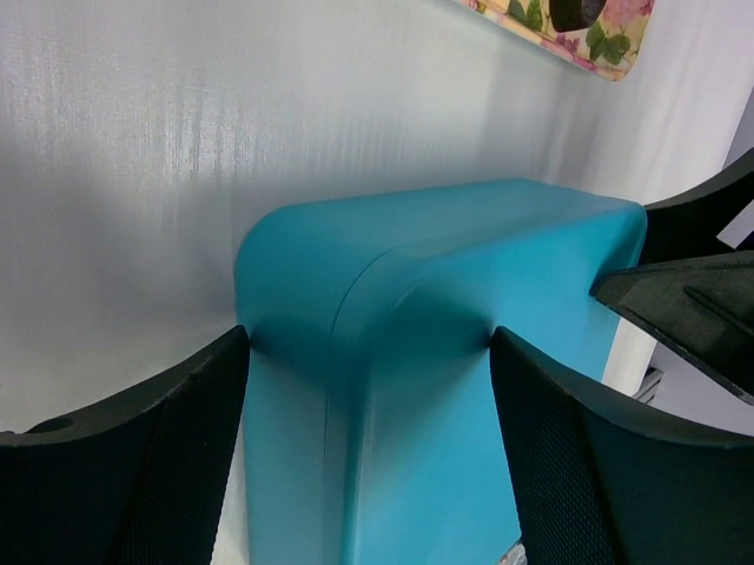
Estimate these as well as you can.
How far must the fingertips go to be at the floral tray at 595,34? approx. 18.8 cm
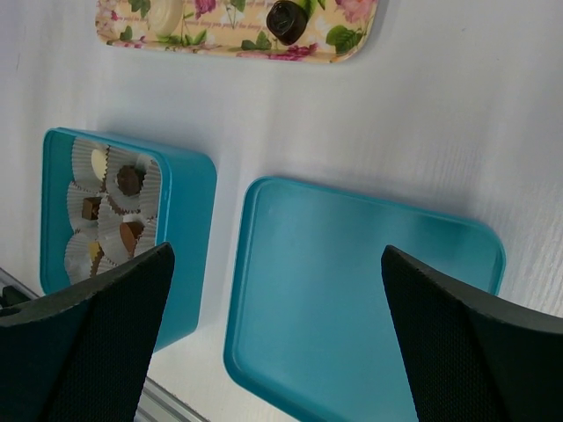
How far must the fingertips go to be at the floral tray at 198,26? approx. 24.3 cm
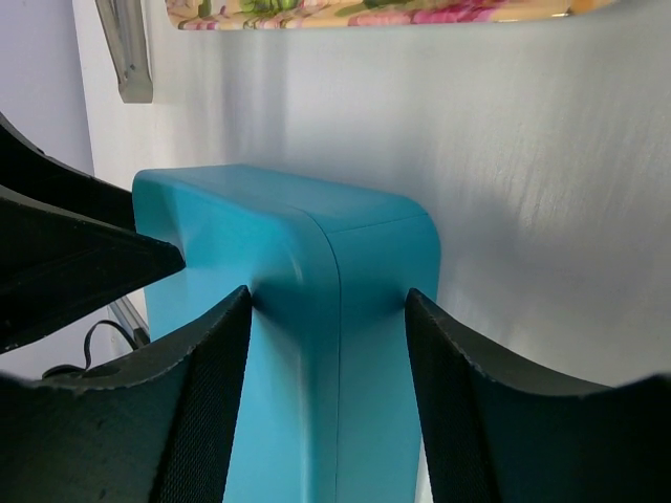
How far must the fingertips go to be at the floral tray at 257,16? approx. 15.5 cm
